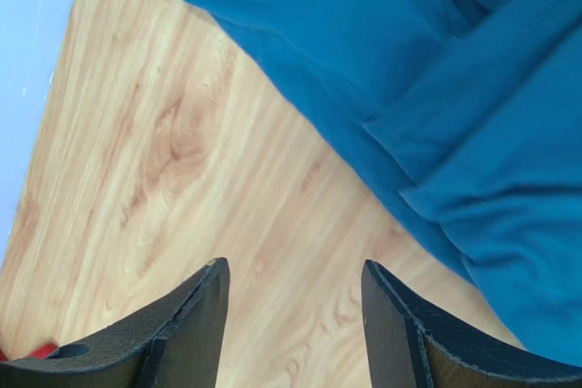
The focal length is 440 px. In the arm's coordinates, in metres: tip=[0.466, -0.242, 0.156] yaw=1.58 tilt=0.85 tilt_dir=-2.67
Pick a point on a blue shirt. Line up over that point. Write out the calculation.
Blue shirt: pixel (558, 144)
Where the gripper would land: (399, 222)
Error right in the image ≈ 0.082 m
Error up in the image ≈ 0.047 m
Image right, in the arm's axes = (cos(yaw), sin(yaw)) = (cos(1.58), sin(1.58)) = (-0.009, 1.000)
Image up, in the arm's axes = (-sin(yaw), cos(yaw)) = (-1.000, -0.009)
Move = error right * image right + error up * image up = 0.082 * (-0.009, 1.000) + 0.047 * (-1.000, -0.009) = (-0.048, 0.082) m
Target = tip + move = (0.466, -0.242) + (-0.048, 0.082) = (0.418, -0.160) m
Distance to move = sqrt((-0.048)^2 + 0.082^2) = 0.095 m
Already lined up (within 0.02 m)? 0.095 >= 0.02, so no
